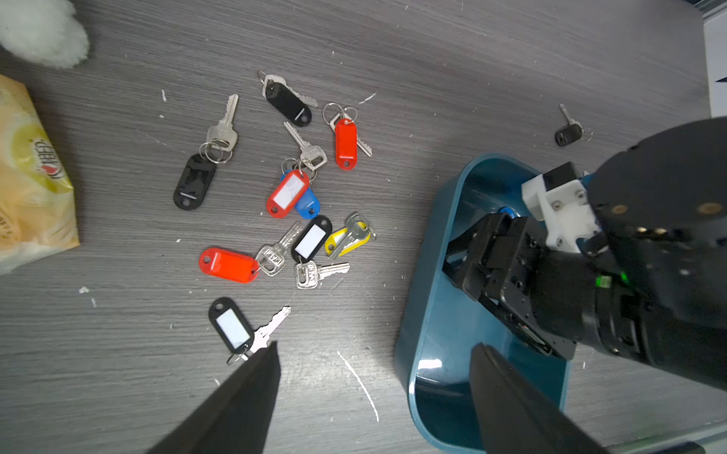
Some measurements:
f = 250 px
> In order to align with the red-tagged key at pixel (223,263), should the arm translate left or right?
left
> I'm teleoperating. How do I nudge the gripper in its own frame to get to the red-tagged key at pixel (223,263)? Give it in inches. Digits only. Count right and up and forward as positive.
[-5.0, -1.7, 4.7]
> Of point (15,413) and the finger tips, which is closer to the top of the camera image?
the finger tips
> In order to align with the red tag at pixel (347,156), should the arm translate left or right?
left
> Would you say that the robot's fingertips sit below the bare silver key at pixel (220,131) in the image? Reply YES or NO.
YES
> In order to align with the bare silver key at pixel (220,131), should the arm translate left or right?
left
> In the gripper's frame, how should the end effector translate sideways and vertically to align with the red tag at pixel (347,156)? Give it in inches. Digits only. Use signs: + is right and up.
[-0.9, 1.0]
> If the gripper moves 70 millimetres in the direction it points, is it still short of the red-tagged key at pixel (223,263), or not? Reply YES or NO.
YES
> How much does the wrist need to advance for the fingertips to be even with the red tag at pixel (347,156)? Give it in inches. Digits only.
7.8
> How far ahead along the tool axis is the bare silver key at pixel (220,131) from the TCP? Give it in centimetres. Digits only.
17.9
